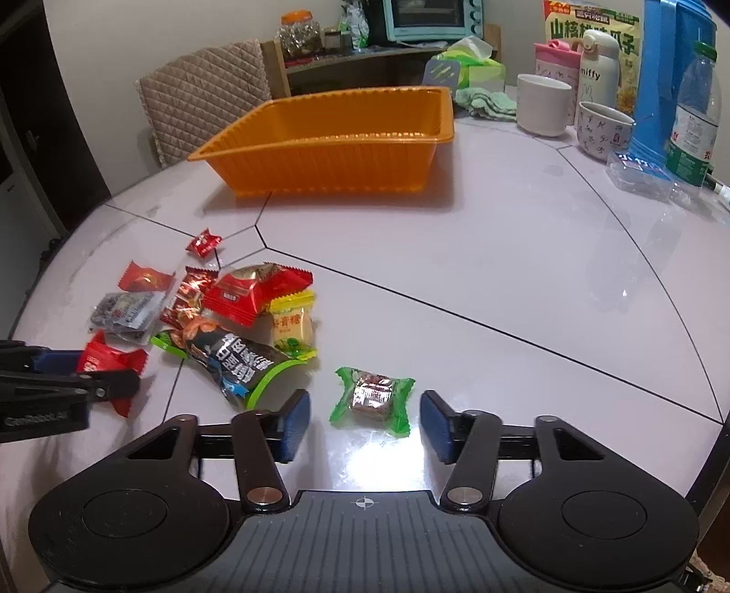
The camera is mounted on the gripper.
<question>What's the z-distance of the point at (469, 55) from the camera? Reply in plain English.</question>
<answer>The point at (469, 55) sits 49.5 cm from the camera.</answer>
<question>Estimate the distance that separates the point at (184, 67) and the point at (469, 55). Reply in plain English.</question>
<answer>A string stretched from the point at (184, 67) to the point at (469, 55) would measure 88.7 cm.</answer>
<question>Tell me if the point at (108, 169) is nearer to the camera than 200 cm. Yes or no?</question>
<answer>Yes.</answer>
